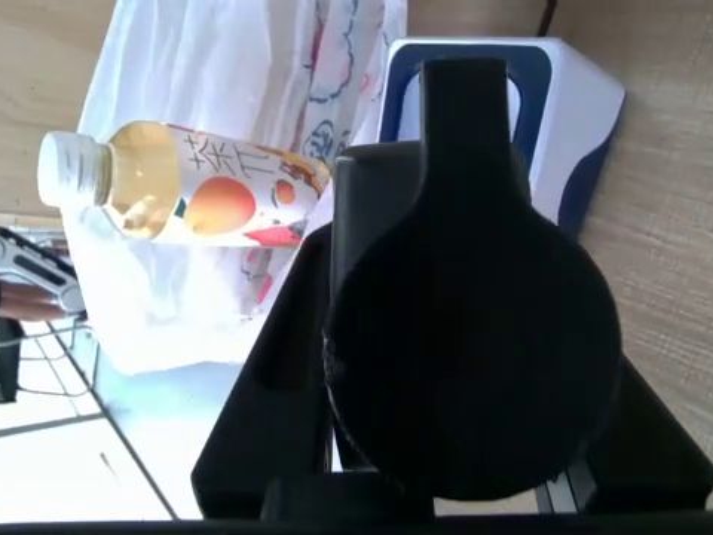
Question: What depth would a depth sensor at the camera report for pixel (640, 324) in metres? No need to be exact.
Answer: ~0.21 m

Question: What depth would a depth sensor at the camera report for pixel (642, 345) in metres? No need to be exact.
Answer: ~0.21 m

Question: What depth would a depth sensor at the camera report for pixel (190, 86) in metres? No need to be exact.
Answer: ~0.36 m

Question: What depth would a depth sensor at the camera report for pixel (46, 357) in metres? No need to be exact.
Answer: ~3.18 m

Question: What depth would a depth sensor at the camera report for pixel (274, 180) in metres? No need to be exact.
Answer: ~0.31 m

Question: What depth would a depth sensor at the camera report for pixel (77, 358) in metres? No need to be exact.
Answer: ~3.23 m

